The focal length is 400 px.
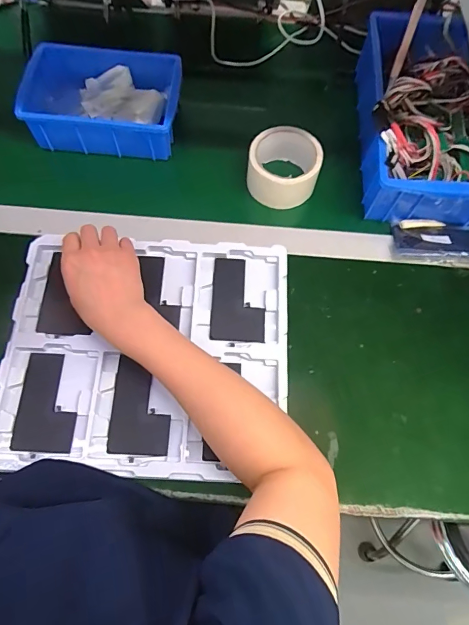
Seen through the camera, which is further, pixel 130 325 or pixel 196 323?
pixel 196 323

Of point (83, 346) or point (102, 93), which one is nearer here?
point (83, 346)

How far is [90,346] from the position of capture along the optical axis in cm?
46.0

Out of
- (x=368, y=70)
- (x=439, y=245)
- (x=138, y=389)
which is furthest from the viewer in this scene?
(x=368, y=70)

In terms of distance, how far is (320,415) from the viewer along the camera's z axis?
0.444m

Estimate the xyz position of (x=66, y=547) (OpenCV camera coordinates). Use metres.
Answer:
(-0.103, 0.145, 0.239)

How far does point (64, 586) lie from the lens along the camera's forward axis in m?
0.206

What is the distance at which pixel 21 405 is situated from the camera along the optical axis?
435mm

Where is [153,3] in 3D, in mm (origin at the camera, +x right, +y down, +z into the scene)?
(-136, -513, 693)

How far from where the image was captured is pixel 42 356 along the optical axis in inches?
18.09

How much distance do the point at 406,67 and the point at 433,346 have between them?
0.363 metres

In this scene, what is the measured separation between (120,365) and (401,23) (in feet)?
1.878

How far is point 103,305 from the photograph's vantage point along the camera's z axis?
0.404m

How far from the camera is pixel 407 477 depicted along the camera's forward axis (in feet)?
1.356

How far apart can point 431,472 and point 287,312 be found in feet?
0.758

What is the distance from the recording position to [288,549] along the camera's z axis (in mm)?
245

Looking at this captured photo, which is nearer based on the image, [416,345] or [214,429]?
[214,429]

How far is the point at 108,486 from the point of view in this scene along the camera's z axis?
39.3 cm

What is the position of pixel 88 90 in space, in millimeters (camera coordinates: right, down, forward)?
(-209, -314, 585)

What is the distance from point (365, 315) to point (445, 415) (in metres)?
0.143

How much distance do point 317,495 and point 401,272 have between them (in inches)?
12.55

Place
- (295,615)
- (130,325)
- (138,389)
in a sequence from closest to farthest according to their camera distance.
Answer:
(295,615) < (130,325) < (138,389)

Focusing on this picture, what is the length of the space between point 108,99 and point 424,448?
23.40 inches
